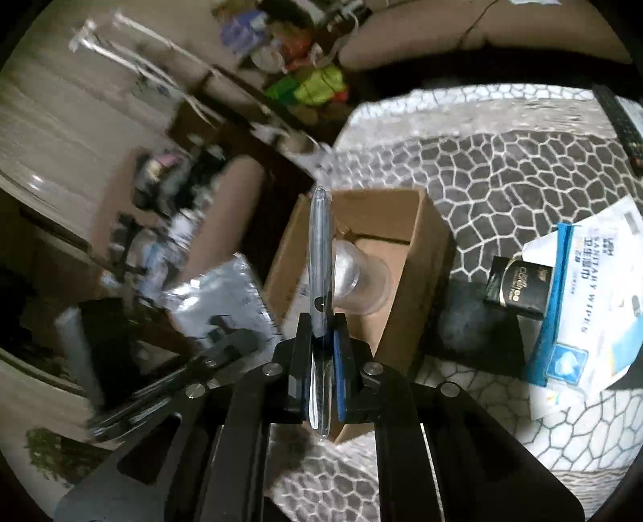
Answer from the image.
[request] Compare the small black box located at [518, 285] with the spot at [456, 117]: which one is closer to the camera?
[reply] The small black box located at [518, 285].
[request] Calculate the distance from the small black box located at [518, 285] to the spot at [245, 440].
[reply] Around 9.6 in.
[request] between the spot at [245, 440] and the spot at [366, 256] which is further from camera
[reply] The spot at [366, 256].
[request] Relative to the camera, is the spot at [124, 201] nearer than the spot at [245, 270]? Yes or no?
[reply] No.
